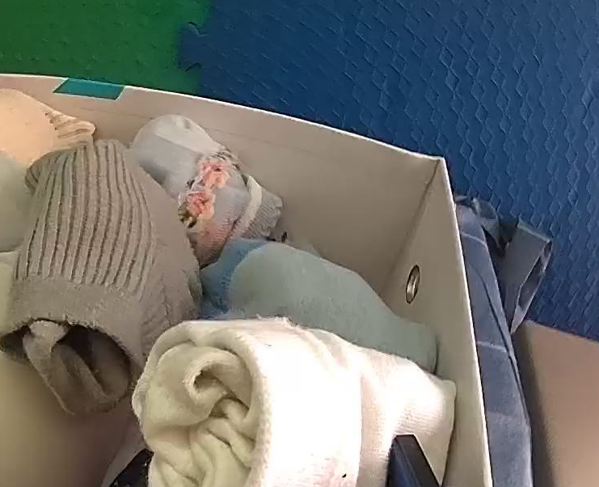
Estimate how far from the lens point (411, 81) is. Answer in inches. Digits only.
16.8
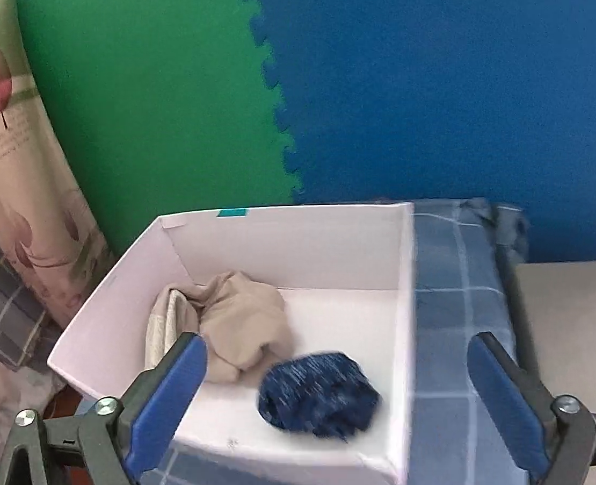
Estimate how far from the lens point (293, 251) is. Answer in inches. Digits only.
13.9
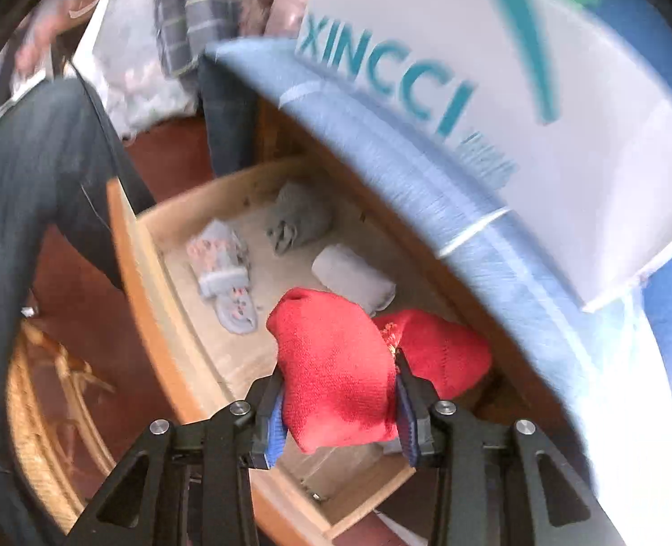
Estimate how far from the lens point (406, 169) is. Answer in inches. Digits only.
5.7
